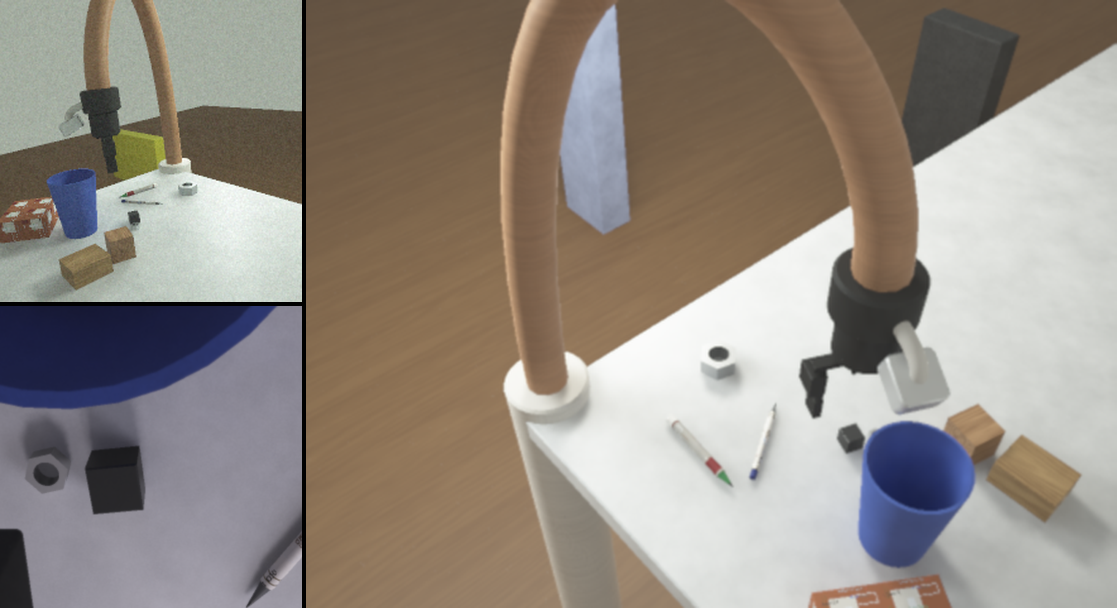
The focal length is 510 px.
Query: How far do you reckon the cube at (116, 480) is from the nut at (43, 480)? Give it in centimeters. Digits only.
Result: 3.7
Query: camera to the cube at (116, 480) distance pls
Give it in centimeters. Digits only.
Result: 19.3
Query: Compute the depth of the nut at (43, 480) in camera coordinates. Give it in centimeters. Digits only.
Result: 21.1
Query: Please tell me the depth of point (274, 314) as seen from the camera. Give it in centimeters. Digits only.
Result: 18.8
